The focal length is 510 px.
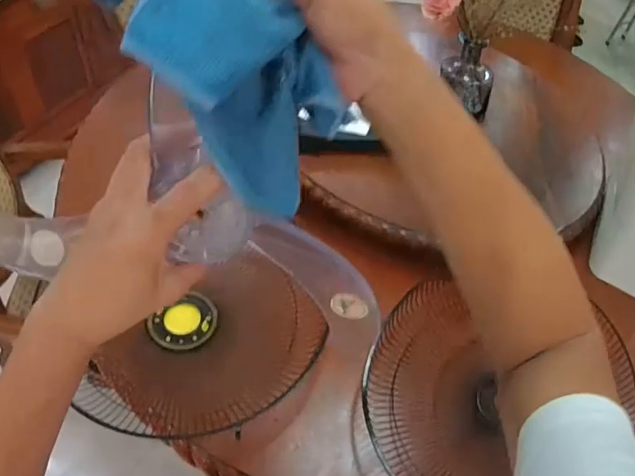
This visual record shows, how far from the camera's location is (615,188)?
33.84 inches

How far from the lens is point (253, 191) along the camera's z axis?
0.284 metres

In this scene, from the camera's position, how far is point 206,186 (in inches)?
10.57

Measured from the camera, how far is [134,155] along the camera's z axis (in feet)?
0.909

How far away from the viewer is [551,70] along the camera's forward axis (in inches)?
53.45

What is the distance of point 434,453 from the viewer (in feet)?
2.125

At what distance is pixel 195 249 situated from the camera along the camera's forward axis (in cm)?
31.6

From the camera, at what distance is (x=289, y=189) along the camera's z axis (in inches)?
11.80

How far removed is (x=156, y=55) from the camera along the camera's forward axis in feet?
0.668
